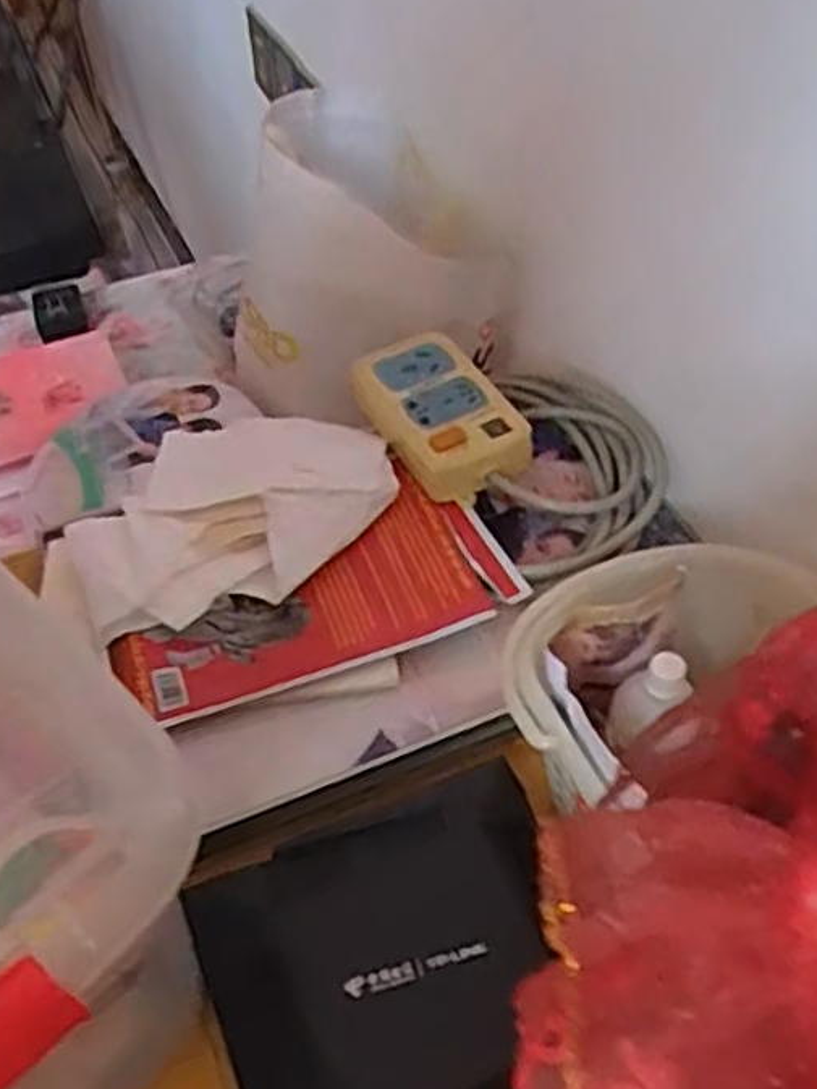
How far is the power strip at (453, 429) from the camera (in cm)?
67.1
